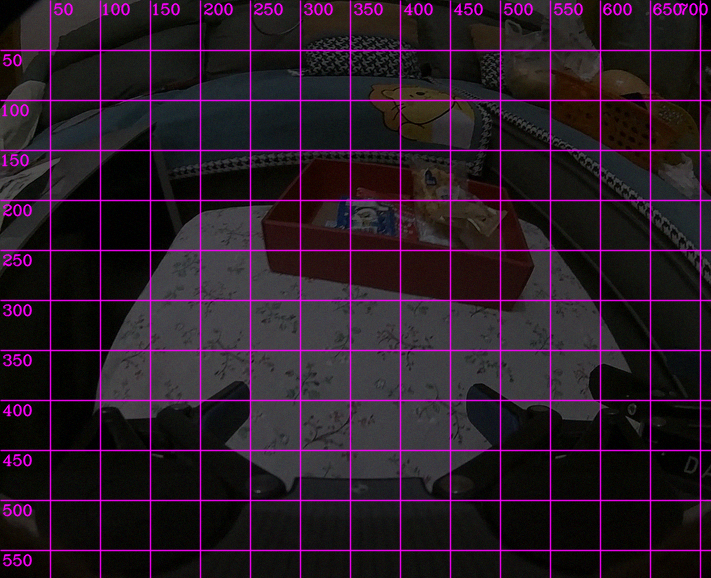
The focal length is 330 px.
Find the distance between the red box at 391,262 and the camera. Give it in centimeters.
33.5 centimetres

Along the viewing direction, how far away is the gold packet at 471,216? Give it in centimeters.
34.3 centimetres

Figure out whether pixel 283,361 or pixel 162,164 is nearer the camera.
pixel 283,361

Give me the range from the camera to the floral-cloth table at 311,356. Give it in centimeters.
30.6 centimetres

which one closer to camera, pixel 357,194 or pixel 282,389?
pixel 282,389

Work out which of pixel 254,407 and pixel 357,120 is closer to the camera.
pixel 254,407

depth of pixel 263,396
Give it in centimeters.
27.6 centimetres

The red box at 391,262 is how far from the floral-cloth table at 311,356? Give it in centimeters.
12.3 centimetres

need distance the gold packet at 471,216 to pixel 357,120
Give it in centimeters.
37.7 centimetres

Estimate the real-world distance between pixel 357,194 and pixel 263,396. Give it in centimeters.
32.5 centimetres

